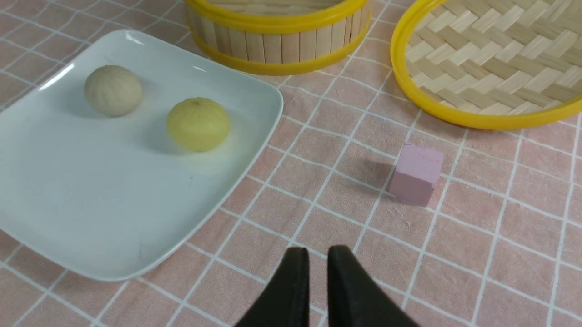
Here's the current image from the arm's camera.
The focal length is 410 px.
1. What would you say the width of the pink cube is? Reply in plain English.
The estimated width of the pink cube is 1.3 in.
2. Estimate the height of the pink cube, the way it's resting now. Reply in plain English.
In this pose, the height of the pink cube is 1.4 in.
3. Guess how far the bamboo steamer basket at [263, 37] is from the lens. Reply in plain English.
Seen from the camera, the bamboo steamer basket at [263, 37] lies at a depth of 16.5 in.
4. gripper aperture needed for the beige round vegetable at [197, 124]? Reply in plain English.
The estimated width of the beige round vegetable at [197, 124] is 2.0 in.
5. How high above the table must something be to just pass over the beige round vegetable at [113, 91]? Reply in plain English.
Measured up from the table, the highest point of the beige round vegetable at [113, 91] is at 2.0 in.
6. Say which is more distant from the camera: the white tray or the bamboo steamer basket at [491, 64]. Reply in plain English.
Of the white tray and the bamboo steamer basket at [491, 64], the one farther from the camera is the bamboo steamer basket.
